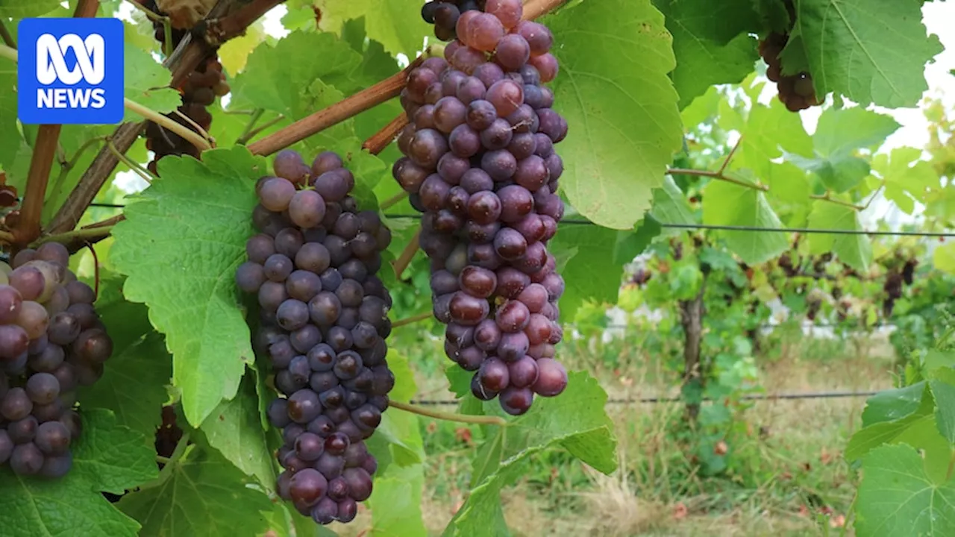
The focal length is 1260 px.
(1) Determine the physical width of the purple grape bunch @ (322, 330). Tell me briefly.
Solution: Around 6.0 cm, I'd say.
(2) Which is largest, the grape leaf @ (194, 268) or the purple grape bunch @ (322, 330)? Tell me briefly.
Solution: the purple grape bunch
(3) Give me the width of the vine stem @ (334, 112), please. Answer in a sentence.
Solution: My estimate is 0.9 cm.
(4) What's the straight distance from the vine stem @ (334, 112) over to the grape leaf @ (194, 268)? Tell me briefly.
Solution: approx 9.9 cm
